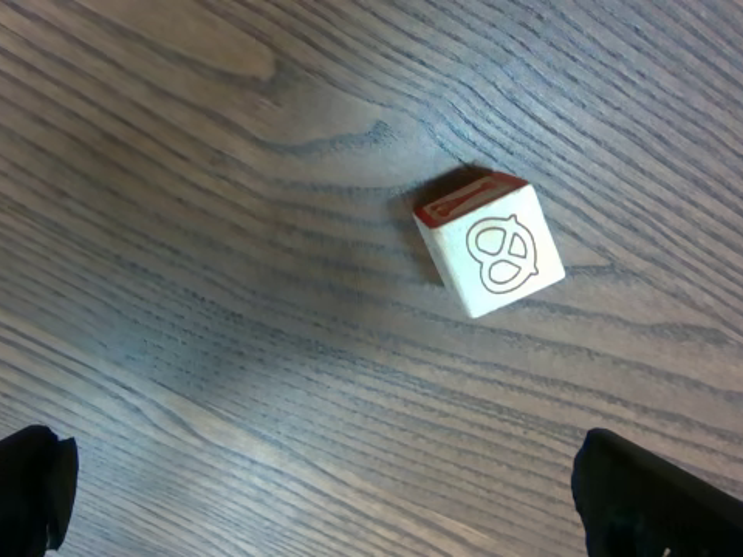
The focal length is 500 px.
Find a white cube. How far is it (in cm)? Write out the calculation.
Pixel: (485, 229)
Opposite edges: (466, 186), (517, 299)
Span in pixels = sqrt((517 - 466)^2 + (299 - 186)^2) = 124 px
Real span: about 3.7 cm
Distance = focal length * real span / span in pixels = 500 * 3.7 / 124 = 14.9 cm
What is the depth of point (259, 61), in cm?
15.4
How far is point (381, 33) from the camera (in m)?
0.151
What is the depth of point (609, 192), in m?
0.165
